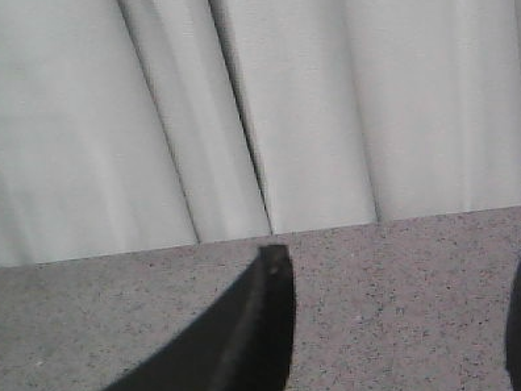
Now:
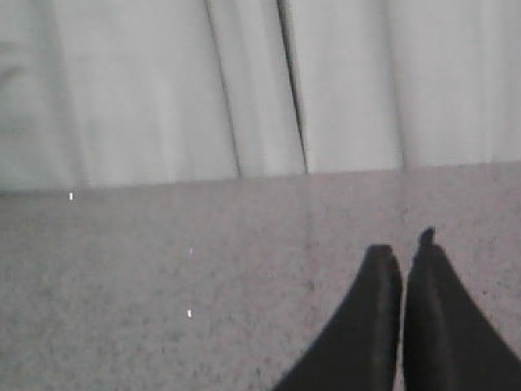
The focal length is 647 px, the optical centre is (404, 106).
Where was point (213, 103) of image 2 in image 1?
[161, 169]
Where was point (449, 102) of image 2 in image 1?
[423, 146]
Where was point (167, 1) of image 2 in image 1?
[94, 65]
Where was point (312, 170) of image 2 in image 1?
[277, 231]
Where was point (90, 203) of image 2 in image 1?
[34, 291]
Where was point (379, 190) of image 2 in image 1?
[352, 264]
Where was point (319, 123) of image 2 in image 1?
[281, 182]
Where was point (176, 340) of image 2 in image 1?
out of view
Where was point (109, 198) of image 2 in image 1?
[55, 281]
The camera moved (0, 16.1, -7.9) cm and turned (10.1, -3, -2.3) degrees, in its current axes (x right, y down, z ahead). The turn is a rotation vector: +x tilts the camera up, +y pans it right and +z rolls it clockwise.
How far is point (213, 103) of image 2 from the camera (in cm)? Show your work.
Same point in image 1: (161, 169)
Lens distortion: small
Without the rotation = (161, 169) rotated by (-10.1, 3, 2.3) degrees = (187, 276)
Shift in y = 276 - 103 = 173 px
Pixels from centre = 276 - 106 = 170 px
Depth = (focal length × move down - pixels from centre × move ahead) / shift = (647 × 16.1 - 170 × (-7.9)) / 173 = (10416.7 - (-1343)) / 173 = 11759.7 / 173 = 68.0 cm
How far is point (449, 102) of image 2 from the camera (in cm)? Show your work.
Same point in image 1: (423, 146)
Lens distortion: small
Without the rotation = (423, 146) rotated by (-10.1, 3, 2.3) degrees = (454, 265)
Shift in y = 265 - 102 = 163 px
Pixels from centre = 265 - 106 = 159 px
Depth = (focal length × move down - pixels from centre × move ahead) / shift = (647 × 16.1 - 159 × (-7.9)) / 163 = (10416.7 - (-1256.1)) / 163 = 11672.8 / 163 = 71.6 cm
